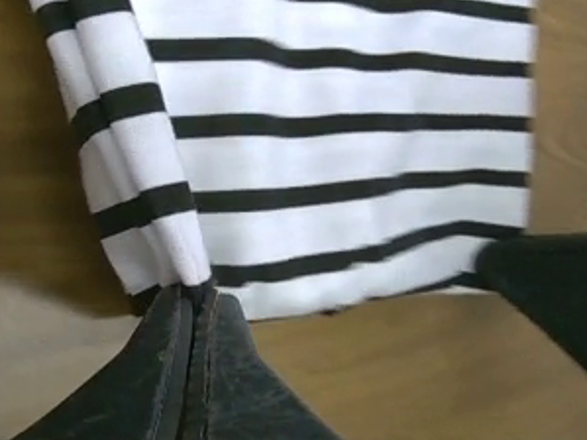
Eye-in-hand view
> Is the spot at (x=531, y=67) farther from the camera than the spot at (x=148, y=321), or is it the other way around? Tell me briefly.
The farther one is the spot at (x=531, y=67).
> Determine the distance from the spot at (x=428, y=389) to the spot at (x=315, y=246). Report lengths in centimetres. Tell me briefly.
I'd say 9.8 cm.
> Compare the spot at (x=428, y=389) with the spot at (x=315, y=246): which one is closer to the camera? Tell me briefly.
The spot at (x=315, y=246), it seems.
